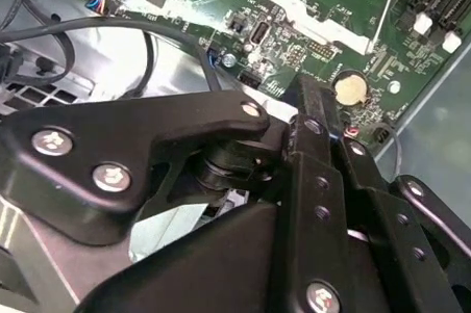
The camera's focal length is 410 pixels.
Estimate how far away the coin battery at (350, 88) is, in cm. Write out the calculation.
Actual size ≈ 2.3 cm
Endpoints: (350, 70), (350, 106)
Size in pixels = 106 − 70 = 36 px
Depth = focal length × actual size ÷ size in pixels = 410 × 2.3 ÷ 36 = 26.2 cm
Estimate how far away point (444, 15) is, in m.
0.231
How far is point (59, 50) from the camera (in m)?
0.257
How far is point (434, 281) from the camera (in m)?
0.079
